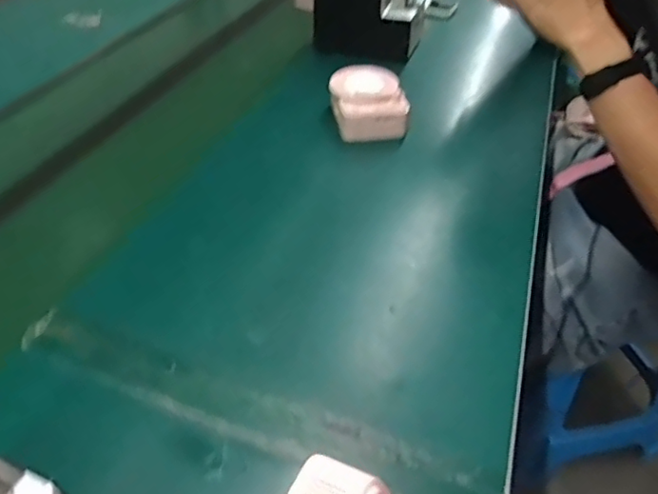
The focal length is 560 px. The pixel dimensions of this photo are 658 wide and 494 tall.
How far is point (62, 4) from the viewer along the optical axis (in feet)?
4.247

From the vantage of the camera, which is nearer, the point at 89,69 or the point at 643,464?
the point at 643,464

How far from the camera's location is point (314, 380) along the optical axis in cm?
90.8

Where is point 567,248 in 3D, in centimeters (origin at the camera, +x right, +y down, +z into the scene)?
(36.0, 0.1, 88.7)

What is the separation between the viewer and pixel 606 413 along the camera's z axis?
53.13 inches

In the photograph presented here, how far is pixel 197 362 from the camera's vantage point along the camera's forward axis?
2.888ft

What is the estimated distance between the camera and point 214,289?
895mm

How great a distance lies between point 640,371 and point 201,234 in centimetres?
100.6

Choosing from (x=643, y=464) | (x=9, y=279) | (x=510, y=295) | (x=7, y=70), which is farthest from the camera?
(x=7, y=70)

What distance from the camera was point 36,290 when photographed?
2.707ft

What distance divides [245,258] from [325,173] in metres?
0.185

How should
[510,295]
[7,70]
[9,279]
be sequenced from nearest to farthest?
[9,279] < [510,295] < [7,70]

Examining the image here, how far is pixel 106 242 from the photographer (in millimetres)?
866

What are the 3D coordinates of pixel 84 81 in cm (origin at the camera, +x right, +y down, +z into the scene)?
(-62.2, -42.0, 137.1)

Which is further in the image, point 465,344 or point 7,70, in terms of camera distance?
point 7,70

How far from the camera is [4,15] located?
1264mm

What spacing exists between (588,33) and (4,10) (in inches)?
50.07

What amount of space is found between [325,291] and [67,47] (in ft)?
3.151

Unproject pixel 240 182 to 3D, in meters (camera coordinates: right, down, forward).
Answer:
(-0.141, -0.102, 0.878)

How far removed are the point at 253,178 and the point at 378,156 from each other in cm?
19.8

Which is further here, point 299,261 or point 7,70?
point 7,70

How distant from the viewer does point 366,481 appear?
0.322m

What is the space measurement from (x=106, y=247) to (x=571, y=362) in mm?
740
